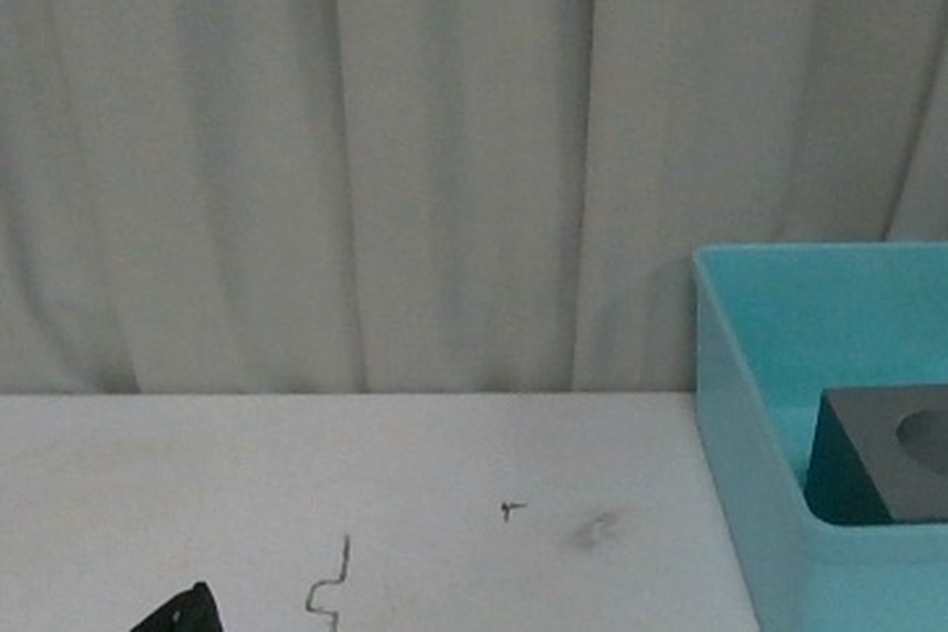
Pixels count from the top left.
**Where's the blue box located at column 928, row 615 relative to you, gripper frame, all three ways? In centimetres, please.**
13.6 cm right / 19.1 cm down / 20.5 cm forward

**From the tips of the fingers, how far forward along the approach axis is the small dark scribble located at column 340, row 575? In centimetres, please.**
about 30.0 cm

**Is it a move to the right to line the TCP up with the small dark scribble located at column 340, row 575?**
no

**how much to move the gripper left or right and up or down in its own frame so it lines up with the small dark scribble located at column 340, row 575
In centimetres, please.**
9.6 cm left / 25.4 cm down

